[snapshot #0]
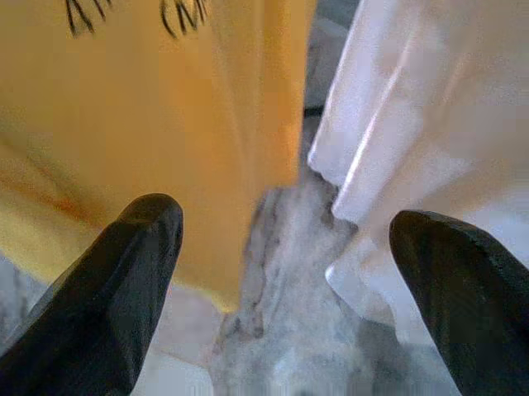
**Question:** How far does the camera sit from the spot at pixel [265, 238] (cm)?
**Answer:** around 75.7 centimeters

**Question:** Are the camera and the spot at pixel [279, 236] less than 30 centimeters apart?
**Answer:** no

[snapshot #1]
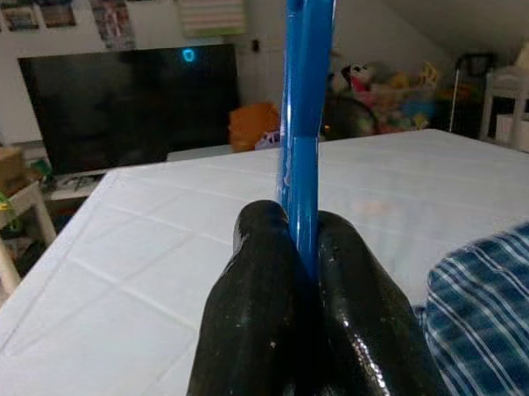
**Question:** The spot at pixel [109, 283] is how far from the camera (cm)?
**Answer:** around 34.0 centimeters

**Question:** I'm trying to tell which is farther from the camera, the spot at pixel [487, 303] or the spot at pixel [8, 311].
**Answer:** the spot at pixel [8, 311]

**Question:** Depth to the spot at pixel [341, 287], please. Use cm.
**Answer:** around 6.3 centimeters

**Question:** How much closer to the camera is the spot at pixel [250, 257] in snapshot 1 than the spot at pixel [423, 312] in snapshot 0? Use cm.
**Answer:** 2.1 centimeters

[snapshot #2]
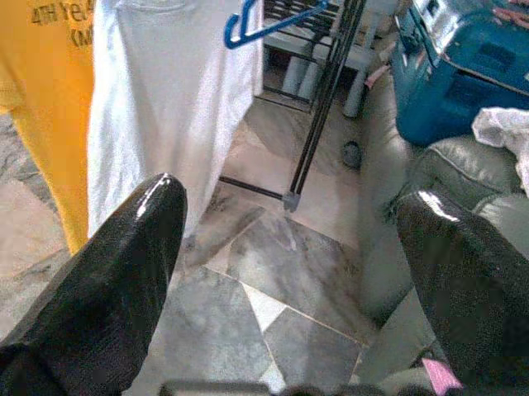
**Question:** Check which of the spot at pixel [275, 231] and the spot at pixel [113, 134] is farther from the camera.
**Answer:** the spot at pixel [275, 231]

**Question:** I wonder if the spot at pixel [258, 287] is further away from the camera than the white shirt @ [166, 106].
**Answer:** yes

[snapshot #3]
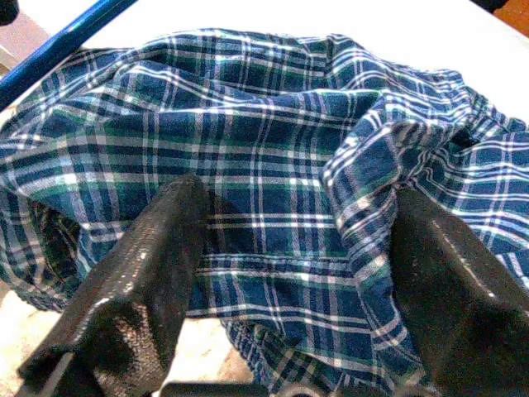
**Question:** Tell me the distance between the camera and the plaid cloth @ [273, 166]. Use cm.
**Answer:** around 10.9 centimeters

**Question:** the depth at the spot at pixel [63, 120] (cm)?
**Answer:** around 9.9 centimeters

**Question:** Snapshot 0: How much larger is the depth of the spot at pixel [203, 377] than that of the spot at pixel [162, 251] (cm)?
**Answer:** around 57.9 centimeters

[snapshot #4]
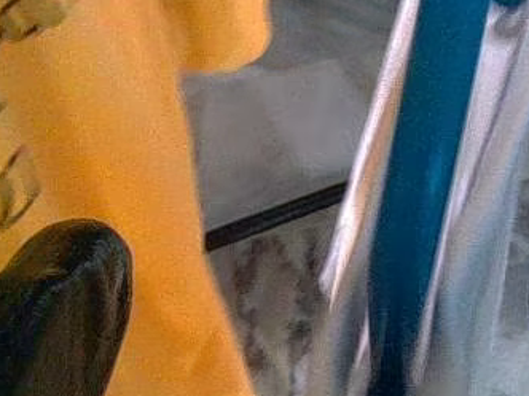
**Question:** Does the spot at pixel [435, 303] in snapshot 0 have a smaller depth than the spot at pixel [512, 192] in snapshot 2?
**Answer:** yes

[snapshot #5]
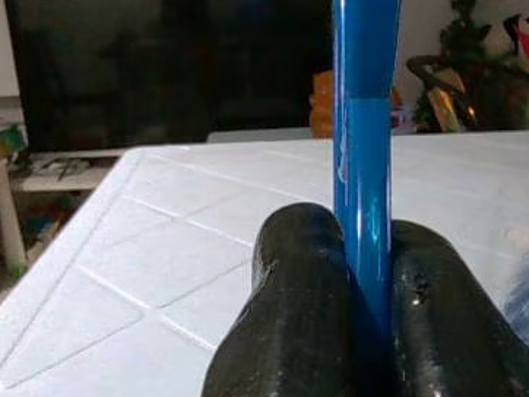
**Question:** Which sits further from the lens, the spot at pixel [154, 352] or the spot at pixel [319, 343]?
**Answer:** the spot at pixel [154, 352]

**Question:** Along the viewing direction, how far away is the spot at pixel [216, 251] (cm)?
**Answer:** around 47.4 centimeters

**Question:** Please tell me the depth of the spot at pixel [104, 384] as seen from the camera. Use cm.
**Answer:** around 30.9 centimeters

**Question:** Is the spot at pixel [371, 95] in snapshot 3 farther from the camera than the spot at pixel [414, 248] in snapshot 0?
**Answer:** yes

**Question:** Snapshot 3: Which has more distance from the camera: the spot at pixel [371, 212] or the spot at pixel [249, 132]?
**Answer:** the spot at pixel [249, 132]

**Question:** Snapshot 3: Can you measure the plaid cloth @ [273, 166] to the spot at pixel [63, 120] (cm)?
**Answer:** around 6.4 centimeters

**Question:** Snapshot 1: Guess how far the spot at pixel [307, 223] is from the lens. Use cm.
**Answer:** around 7.5 centimeters

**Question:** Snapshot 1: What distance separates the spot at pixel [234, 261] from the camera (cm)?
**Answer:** around 7.0 centimeters

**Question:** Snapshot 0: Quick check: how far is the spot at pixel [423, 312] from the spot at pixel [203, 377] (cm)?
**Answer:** around 68.2 centimeters

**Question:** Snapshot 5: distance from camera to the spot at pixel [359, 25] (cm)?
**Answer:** around 7.5 centimeters

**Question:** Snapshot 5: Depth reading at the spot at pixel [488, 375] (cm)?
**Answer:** around 5.8 centimeters

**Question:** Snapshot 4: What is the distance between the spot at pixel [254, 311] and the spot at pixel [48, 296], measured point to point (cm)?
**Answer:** around 78.4 centimeters

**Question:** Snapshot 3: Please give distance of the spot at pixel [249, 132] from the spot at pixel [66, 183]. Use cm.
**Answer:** around 5.4 centimeters

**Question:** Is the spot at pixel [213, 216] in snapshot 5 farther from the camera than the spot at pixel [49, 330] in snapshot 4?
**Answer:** yes

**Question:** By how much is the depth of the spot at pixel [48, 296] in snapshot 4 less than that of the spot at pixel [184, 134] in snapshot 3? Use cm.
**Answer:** 2.8 centimeters

